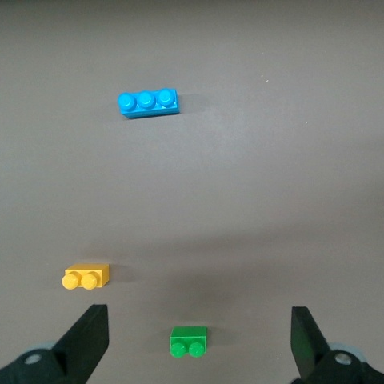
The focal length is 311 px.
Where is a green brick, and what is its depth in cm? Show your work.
Pixel: (188, 341)
Opposite edges: (169, 342), (206, 342)
Apparent size = 206 - 169 = 37 px
Actual size ≈ 6.5 cm
Distance = focal length · actual size / apparent size = 311 · 6.5 / 37 = 54.6 cm
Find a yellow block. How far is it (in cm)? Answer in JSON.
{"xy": [87, 276], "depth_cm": 51.1}
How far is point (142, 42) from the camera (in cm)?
53.7
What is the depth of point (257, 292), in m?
0.57
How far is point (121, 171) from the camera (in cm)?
55.1
